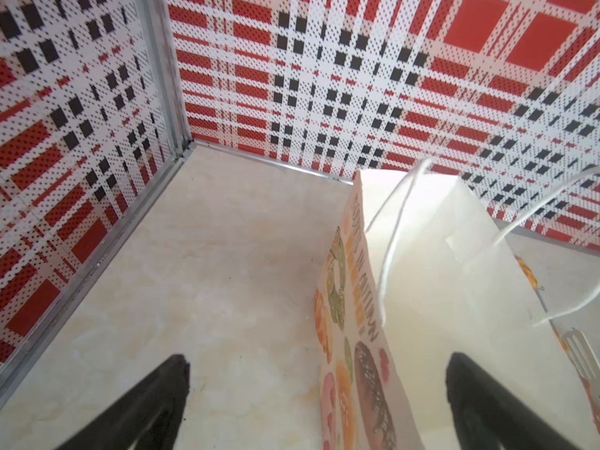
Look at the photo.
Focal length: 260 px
Prompt: Let me know the depth of the spot at [346, 416]. I need it in inches.
Response: 9.7

Prompt: Is the spot at [62, 362] less than 20 inches from the camera? True or false?
Response: True.

Prompt: camera to the spot at [322, 157] distance pls
I need it in inches.
Response: 25.9

Prompt: What is the depth value of the spot at [105, 285], in inches?
Response: 16.6

